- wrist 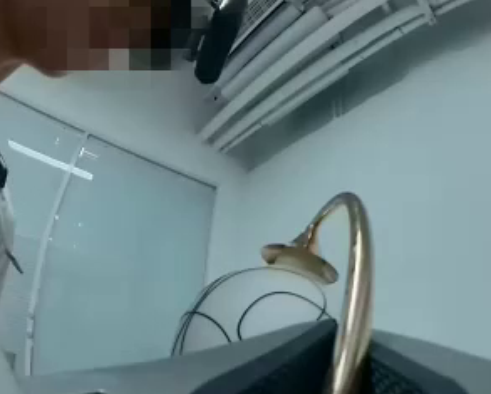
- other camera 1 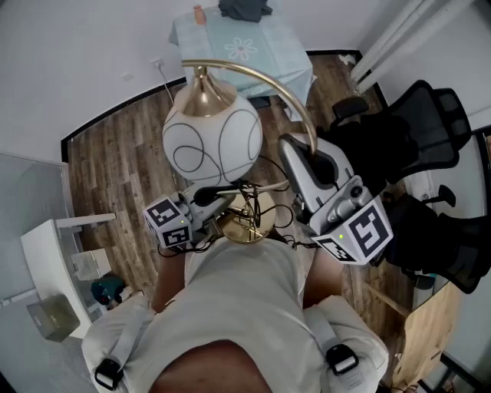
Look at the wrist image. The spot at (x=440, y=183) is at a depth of 3.1 feet.
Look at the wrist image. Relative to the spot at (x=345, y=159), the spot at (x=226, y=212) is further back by 2.6 feet.
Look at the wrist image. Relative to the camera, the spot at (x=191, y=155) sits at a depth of 7.7 feet.
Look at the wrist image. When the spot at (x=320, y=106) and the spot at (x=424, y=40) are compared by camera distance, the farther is the spot at (x=320, y=106).
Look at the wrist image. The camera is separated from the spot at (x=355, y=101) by 5.5 feet.
